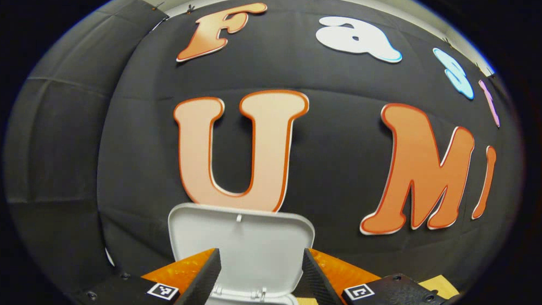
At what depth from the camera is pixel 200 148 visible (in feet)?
1.162

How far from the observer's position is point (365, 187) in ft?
0.959

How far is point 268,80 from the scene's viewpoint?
0.334 metres

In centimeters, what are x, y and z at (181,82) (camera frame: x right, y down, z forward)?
(-22.5, -21.4, 37.5)

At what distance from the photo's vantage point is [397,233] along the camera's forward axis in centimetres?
27.5

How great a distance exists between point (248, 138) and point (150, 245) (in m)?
0.497

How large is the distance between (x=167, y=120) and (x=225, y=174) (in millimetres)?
226

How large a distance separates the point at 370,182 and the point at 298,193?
14.4 centimetres

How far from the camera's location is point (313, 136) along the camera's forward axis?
312 millimetres

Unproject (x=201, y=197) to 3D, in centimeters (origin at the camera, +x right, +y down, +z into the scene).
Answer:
(-15.5, 11.3, 35.6)

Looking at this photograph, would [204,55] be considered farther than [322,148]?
Yes

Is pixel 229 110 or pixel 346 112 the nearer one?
pixel 346 112

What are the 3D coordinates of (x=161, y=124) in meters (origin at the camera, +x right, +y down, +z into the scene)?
(-0.281, -0.091, 0.381)

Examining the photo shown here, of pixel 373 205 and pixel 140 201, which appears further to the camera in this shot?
pixel 140 201

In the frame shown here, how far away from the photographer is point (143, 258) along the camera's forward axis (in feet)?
1.252

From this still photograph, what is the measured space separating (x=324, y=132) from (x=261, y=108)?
0.416 feet

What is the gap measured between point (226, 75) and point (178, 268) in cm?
39.8

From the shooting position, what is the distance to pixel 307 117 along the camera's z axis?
314mm

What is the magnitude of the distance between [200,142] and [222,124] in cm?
6.5

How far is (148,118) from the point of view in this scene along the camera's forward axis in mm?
388

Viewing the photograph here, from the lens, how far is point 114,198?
1.266ft
